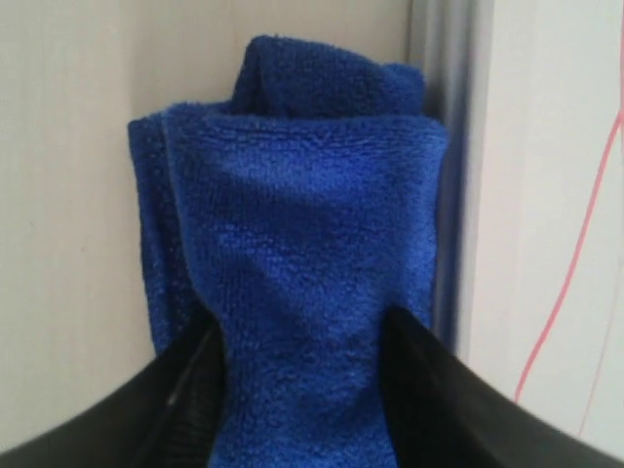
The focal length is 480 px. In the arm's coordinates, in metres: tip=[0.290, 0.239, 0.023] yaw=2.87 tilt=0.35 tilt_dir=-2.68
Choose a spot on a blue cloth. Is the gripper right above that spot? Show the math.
Blue cloth: pixel (287, 194)
Spot straight below the gripper: (308, 339)
Gap right in the image ≈ -0.009 m
Gap up in the image ≈ 0.038 m
Image right, in the arm's axes = (cos(yaw), sin(yaw)) = (cos(2.87), sin(2.87)) = (-0.963, 0.268)
Image up, in the arm's axes = (-sin(yaw), cos(yaw)) = (-0.268, -0.963)
Move = gap right × image right + gap up × image up = -0.009 × (-0.963, 0.268) + 0.038 × (-0.268, -0.963) = (-0.002, -0.039) m
Target = tip + move = (0.290, 0.239) + (-0.002, -0.039) = (0.288, 0.200) m
Distance to move = √((-0.002)² + (-0.039)²) = 0.039 m
Lined up (within 0.02 m)? 0.039 ≥ 0.02, so no
